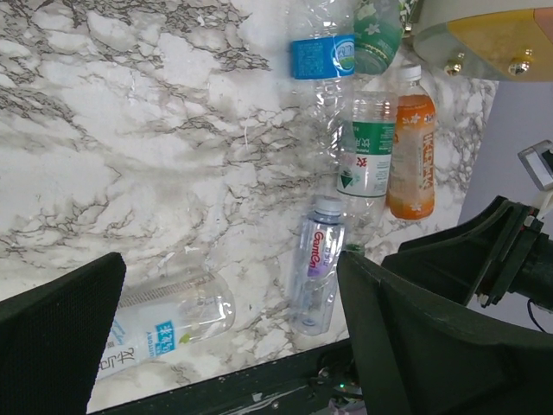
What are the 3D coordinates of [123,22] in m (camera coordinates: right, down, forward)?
(-0.126, -0.151, 0.297)

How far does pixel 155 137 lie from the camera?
34.0 centimetres

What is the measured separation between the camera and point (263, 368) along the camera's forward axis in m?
0.53

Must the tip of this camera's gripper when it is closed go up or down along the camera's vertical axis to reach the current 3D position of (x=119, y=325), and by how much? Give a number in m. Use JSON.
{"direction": "down", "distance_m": 0.080}

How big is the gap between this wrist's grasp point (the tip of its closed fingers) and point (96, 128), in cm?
22.3

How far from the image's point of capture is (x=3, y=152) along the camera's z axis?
26.6 cm

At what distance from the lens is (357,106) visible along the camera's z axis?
476 mm

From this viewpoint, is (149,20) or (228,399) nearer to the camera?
(149,20)

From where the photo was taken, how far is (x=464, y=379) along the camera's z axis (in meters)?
0.07

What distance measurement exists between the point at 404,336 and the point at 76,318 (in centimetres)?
8.9

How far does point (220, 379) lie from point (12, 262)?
11.67 inches

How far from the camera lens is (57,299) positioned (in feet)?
0.30

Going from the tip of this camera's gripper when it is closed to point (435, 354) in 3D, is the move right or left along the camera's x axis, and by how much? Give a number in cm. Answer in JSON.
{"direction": "right", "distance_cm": 5.1}

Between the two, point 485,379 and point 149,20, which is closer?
point 485,379

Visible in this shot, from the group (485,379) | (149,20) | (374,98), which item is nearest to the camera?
(485,379)

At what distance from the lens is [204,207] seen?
1.293ft

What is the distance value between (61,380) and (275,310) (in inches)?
16.88

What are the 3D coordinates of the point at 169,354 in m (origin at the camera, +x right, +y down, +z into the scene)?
(-0.121, 0.166, 0.414)

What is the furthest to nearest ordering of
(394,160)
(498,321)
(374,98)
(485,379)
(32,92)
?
(394,160)
(374,98)
(32,92)
(498,321)
(485,379)

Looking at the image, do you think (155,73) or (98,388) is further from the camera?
(98,388)

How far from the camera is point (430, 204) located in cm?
57.2

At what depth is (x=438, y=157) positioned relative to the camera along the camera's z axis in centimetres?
68.1

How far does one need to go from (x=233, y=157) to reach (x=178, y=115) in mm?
78

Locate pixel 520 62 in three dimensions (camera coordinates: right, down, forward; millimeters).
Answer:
(286, -171, 463)

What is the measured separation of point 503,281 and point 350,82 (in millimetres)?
286

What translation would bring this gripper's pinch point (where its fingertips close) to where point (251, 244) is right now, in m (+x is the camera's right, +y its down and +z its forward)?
(-0.013, 0.024, 0.302)

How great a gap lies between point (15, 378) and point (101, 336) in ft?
0.15
